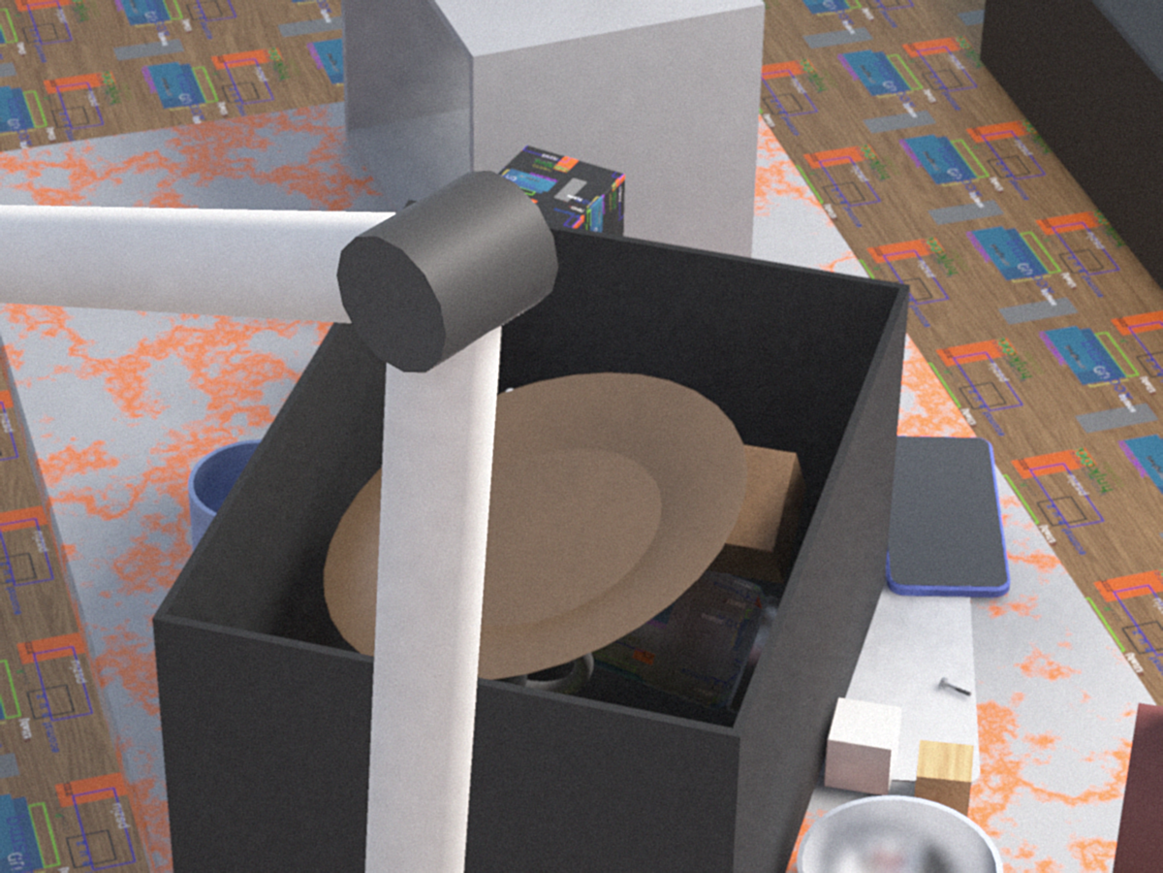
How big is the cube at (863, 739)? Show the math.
True size: about 4.9 cm
Opposite edges: (855, 790), (869, 703)
Size in the image = sqrt((869 - 855)^2 + (790 - 703)^2) = 88 px
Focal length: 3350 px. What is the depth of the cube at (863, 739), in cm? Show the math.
Depth = focal length * true size / size in the image = 3350 * 4.9 / 88 = 186.5 cm
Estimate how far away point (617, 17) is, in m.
2.135
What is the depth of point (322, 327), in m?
2.245
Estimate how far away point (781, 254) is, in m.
2.322
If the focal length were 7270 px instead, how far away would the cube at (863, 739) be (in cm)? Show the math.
Depth = focal length * true size / size in the image = 7270 * 4.9 / 88 = 404.8 cm
